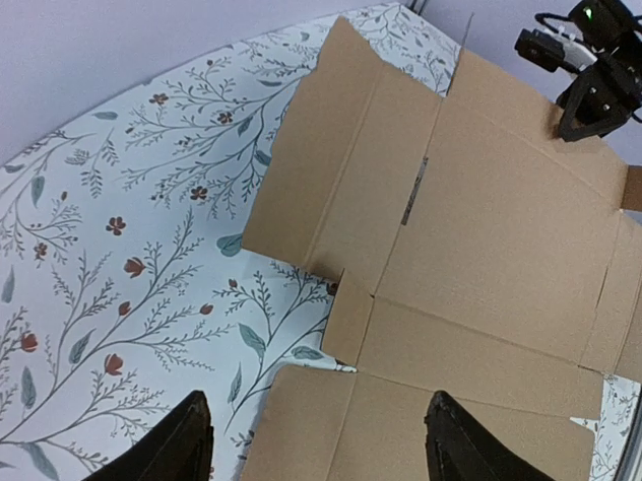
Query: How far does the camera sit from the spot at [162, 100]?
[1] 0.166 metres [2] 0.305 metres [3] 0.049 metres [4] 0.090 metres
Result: 2
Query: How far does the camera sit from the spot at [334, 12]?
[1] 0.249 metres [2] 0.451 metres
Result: 2
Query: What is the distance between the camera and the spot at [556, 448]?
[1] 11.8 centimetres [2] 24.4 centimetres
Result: 2
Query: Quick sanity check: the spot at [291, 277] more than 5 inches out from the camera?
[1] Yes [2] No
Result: 1
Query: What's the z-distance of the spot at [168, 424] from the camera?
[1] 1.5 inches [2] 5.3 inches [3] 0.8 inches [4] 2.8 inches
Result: 4
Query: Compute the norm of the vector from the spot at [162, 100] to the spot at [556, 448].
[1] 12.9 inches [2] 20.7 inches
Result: 2
